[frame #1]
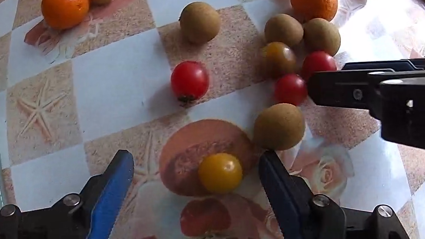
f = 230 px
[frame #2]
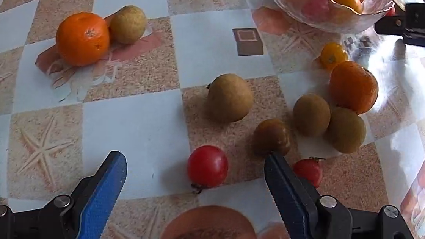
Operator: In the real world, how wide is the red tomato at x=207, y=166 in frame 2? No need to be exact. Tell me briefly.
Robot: Close to 2 cm.
